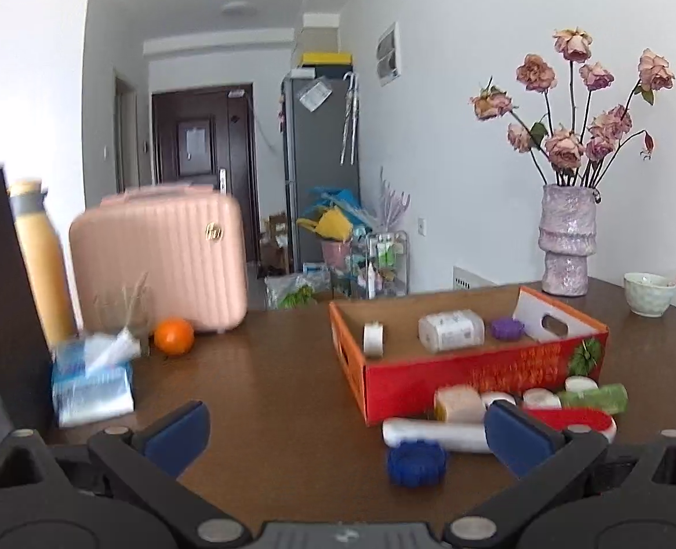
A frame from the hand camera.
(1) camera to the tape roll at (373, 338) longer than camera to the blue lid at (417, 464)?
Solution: yes
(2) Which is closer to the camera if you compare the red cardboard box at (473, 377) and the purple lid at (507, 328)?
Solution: the red cardboard box
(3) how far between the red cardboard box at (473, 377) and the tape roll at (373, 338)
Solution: 172 millimeters
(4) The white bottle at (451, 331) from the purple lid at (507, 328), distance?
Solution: 106 millimeters
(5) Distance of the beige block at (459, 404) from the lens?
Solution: 401 millimeters
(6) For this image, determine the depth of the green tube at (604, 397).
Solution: 389 millimeters
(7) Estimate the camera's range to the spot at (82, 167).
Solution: 2387 millimeters
